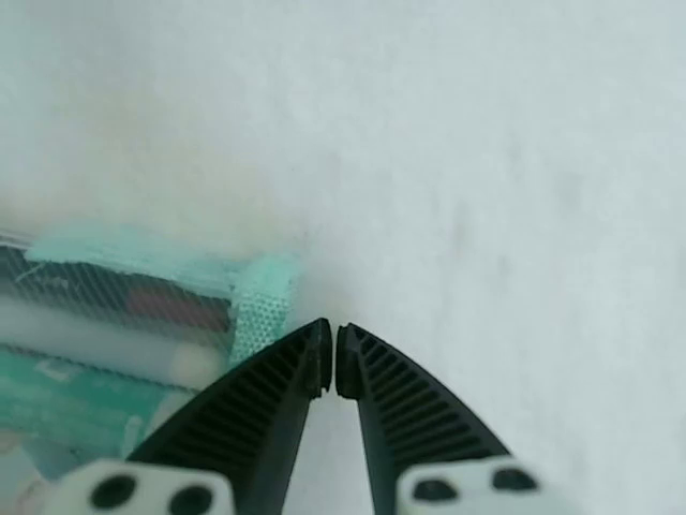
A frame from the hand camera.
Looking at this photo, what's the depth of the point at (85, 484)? I'd say 0.071 m.
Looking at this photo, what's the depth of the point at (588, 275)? I'd say 0.168 m.
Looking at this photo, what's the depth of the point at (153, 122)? I'd say 0.157 m.
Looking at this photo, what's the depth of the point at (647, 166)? I'd say 0.161 m.
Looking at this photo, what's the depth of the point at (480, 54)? I'd say 0.155 m.
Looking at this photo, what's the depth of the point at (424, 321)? I'd say 0.170 m.
